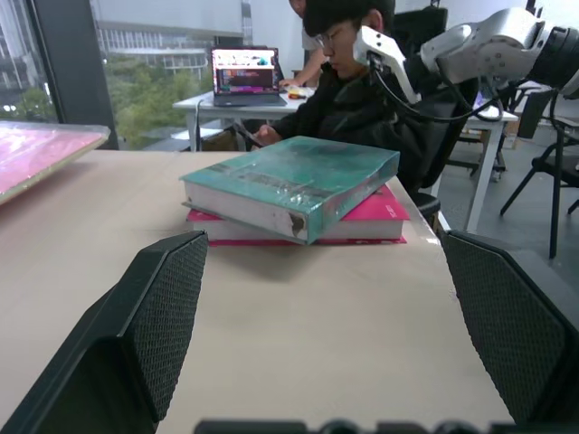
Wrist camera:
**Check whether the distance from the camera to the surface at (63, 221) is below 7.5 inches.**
no

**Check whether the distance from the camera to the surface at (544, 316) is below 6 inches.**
yes

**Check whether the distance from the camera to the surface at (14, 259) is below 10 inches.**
no

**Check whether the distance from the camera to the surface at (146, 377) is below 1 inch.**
no

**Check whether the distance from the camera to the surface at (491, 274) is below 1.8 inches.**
no

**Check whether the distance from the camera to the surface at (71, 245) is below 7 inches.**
no

